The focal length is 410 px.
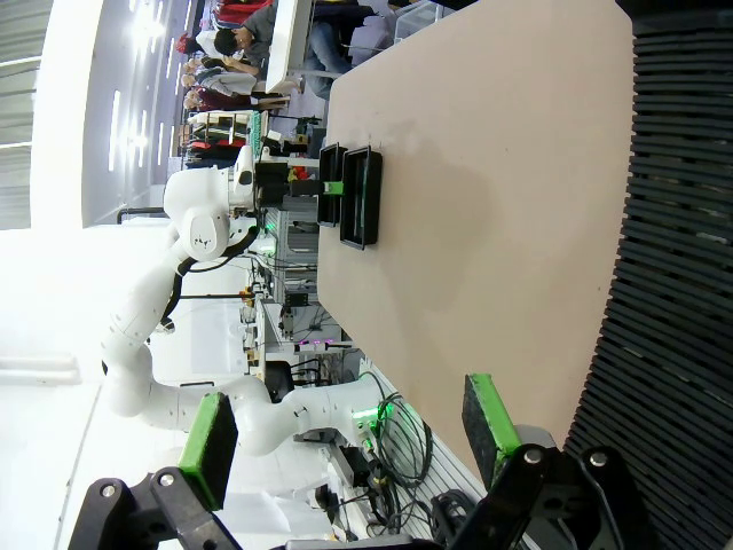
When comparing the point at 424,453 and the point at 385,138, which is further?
the point at 424,453

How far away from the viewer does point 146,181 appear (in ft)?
21.429

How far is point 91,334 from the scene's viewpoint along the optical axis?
403.9 cm

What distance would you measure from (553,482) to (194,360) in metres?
2.841

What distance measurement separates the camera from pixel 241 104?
5.363m

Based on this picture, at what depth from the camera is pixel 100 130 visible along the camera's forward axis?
3.936m

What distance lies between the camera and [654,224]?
0.246 metres

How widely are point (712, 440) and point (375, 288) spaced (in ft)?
2.042

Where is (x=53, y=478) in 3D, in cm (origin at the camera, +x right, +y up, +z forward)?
(-279.1, -170.8, 258.5)

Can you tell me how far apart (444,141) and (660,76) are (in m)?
0.335

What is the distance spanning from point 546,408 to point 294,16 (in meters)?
2.008

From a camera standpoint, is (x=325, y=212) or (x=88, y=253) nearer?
(x=325, y=212)

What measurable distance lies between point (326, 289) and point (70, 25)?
4.456 metres

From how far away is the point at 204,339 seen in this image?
8.741 ft

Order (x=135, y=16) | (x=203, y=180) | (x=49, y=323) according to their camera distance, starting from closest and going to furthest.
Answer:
(x=203, y=180)
(x=49, y=323)
(x=135, y=16)

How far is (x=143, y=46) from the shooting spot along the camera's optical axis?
4.969 meters

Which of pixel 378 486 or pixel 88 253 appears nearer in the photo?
pixel 378 486

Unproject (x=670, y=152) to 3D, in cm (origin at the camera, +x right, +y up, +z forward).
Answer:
(20.8, 9.1, 22.2)

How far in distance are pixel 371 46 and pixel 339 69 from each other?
0.590 meters

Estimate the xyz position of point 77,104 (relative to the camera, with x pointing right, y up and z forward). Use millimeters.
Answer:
(-3044, 1871, 3248)

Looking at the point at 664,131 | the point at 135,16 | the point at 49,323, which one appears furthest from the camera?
the point at 135,16

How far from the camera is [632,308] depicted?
0.265 m

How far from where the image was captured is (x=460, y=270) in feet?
1.683
